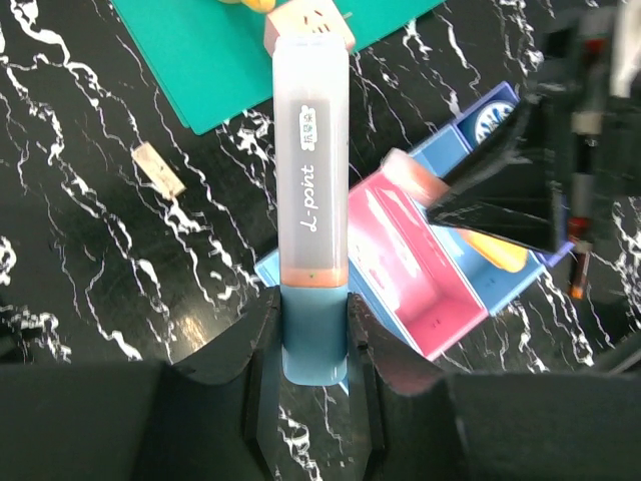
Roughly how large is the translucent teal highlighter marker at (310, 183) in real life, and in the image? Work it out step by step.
Real size: about 11.3 cm
Endpoints: (310, 34), (310, 384)
Apparent size = 384 - 34 = 350 px
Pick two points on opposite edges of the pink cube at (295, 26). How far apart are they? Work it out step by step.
Real size: about 7.3 cm
Endpoints: (265, 28), (347, 24)
Apparent size = sqrt((347 - 265)^2 + (28 - 24)^2) = 82 px
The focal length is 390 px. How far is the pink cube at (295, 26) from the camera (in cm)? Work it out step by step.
Depth = focal length * real size / apparent size = 390 * 7.3 / 82 = 34.7 cm
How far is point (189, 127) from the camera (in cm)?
38.5
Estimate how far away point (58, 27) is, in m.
0.361
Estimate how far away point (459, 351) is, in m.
0.443
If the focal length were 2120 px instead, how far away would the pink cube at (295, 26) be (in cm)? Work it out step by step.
Depth = focal length * real size / apparent size = 2120 * 7.3 / 82 = 188.7 cm
